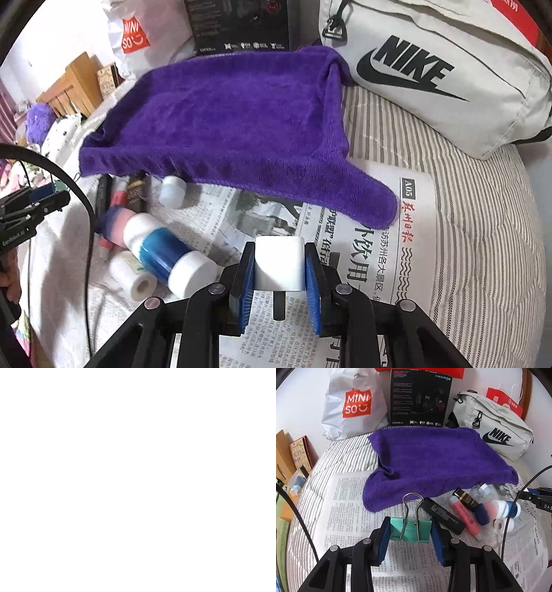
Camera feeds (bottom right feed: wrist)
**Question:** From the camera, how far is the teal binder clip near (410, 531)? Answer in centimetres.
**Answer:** 10.2

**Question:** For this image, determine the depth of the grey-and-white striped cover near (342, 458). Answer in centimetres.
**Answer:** 25.3

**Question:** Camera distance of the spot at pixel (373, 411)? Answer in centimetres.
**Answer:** 28.0

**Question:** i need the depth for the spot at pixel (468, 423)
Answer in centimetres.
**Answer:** 35.0

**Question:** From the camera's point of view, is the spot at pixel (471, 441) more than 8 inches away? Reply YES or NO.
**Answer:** YES

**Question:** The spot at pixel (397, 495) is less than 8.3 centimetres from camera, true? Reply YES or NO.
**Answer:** NO

